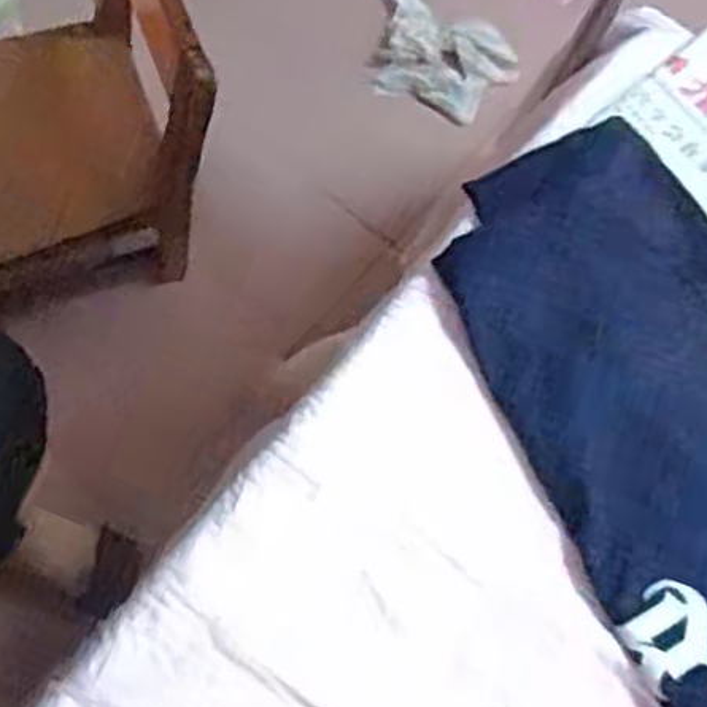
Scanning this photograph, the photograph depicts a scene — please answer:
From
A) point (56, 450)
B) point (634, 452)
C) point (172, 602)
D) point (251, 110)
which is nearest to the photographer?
point (172, 602)

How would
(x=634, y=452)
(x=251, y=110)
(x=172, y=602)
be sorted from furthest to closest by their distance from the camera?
1. (x=251, y=110)
2. (x=634, y=452)
3. (x=172, y=602)

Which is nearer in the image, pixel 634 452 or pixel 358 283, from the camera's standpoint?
pixel 634 452

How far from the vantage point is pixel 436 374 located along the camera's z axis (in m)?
0.740

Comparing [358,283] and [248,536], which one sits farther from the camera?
[358,283]

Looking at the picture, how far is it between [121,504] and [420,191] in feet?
1.905

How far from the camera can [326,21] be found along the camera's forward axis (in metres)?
1.361

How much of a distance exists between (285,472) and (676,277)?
316 millimetres

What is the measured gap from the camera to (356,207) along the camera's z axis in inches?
56.26

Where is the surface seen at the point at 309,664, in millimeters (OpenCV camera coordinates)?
(-31, 192, 680)

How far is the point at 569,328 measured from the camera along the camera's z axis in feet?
2.457

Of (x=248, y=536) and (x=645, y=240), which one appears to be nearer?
(x=248, y=536)

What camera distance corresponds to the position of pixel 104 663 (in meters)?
0.655

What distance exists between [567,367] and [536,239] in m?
0.095

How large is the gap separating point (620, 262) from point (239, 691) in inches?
15.47

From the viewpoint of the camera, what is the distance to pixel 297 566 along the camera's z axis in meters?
0.693

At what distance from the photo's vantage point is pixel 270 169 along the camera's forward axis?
1421 millimetres

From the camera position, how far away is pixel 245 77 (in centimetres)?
139.0

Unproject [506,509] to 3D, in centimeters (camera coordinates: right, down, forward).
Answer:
(10.1, 10.1, 72.5)

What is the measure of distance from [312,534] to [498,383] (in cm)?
16.9

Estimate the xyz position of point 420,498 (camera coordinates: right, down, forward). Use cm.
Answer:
(4.3, 9.4, 72.2)

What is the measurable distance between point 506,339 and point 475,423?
64 millimetres

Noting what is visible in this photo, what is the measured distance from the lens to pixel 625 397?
0.742 m
